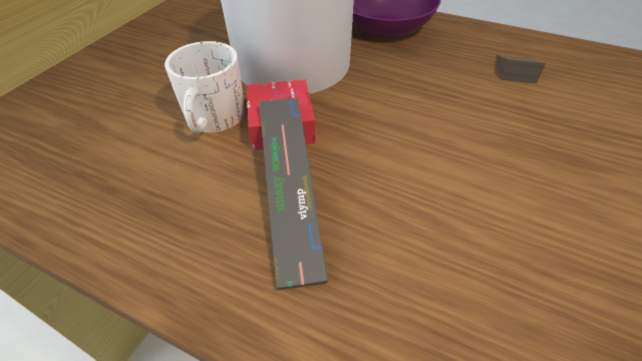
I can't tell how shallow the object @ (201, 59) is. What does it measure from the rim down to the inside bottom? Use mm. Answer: 71
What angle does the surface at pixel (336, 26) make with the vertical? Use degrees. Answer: 1
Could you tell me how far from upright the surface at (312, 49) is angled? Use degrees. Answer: 1
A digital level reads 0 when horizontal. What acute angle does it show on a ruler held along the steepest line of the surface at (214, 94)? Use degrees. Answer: 88
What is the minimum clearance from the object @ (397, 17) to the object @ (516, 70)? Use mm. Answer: 107
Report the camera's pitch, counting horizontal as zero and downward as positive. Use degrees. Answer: 48
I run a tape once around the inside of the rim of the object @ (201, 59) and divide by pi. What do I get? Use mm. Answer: 69
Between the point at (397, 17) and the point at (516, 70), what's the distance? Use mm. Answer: 219
